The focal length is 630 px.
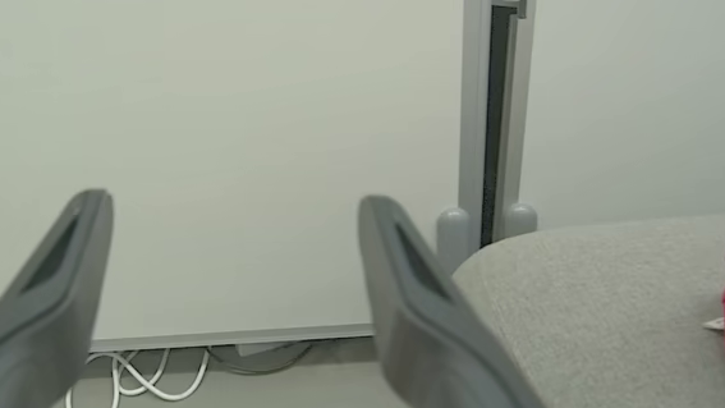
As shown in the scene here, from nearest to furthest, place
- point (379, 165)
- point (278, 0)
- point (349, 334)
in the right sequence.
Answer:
point (278, 0) → point (379, 165) → point (349, 334)

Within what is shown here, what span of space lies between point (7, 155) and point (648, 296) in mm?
678

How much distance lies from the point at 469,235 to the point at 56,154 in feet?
1.74

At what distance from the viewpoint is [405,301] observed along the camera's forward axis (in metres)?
0.09

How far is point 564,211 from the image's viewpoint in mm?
847

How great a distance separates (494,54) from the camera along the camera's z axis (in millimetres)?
756

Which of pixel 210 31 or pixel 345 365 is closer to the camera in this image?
pixel 210 31

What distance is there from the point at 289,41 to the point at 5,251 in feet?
1.51

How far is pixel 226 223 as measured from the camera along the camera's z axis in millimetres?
785

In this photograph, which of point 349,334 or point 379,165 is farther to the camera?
point 349,334

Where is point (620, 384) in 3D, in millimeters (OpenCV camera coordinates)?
(135, 96, 367)

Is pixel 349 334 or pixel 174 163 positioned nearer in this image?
pixel 174 163

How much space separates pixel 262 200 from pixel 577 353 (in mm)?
465

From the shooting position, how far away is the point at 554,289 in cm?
45.7

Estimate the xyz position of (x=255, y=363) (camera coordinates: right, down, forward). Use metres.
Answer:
(-0.157, 0.233, 0.908)

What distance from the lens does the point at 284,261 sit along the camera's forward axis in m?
0.82

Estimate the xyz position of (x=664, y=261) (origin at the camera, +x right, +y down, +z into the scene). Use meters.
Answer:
(0.202, 0.039, 0.472)

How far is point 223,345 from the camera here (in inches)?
34.10

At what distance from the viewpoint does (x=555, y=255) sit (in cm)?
49.9

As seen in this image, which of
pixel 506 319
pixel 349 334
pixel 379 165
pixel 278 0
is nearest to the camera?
pixel 506 319

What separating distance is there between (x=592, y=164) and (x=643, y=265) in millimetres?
376

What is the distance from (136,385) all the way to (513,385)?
0.89 meters

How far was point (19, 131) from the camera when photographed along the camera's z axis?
695mm
